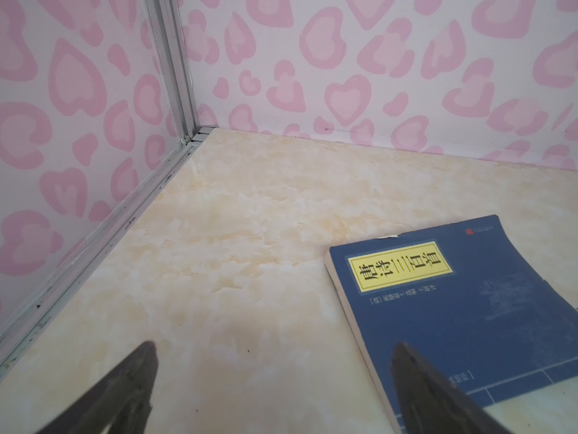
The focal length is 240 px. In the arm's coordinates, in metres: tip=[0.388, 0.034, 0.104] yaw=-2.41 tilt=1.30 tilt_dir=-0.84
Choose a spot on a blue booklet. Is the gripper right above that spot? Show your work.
Blue booklet: pixel (443, 288)
Going straight down, the gripper lands at: (267, 417)
Offset right in the image ≈ 0.152 m
Offset up in the image ≈ 0.079 m
Image right, in the arm's axes = (cos(yaw), sin(yaw)) = (cos(-2.41), sin(-2.41)) = (-0.744, -0.668)
Image up, in the arm's axes = (-sin(yaw), cos(yaw)) = (0.668, -0.744)
Move = offset right × image right + offset up × image up = 0.152 × (-0.744, -0.668) + 0.079 × (0.668, -0.744) = (-0.060, -0.160) m
New position = tip + move = (0.388, 0.034) + (-0.060, -0.160) = (0.328, -0.126) m
Distance to move = √((-0.060)² + (-0.160)²) = 0.171 m
Lined up (within 0.02 m)? 0.171 ≥ 0.02, so no
